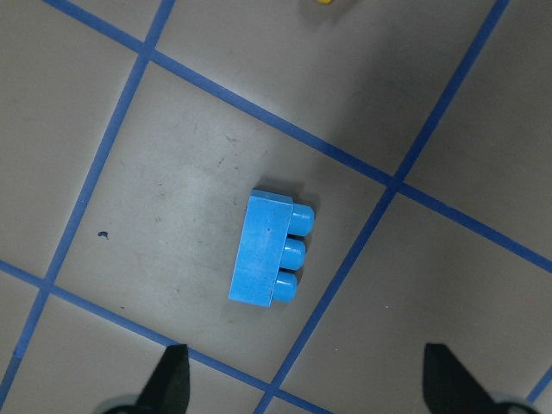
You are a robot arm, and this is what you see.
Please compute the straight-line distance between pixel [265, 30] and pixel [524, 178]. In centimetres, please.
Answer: Roughly 26.0 centimetres.
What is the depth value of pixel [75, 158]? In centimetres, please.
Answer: Depth: 35.0 centimetres.
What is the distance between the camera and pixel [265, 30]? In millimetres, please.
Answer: Approximately 326 millimetres.
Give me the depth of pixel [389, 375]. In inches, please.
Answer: Estimated at 15.8 inches.
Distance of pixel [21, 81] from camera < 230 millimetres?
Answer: No.
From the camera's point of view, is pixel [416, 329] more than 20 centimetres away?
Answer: Yes.
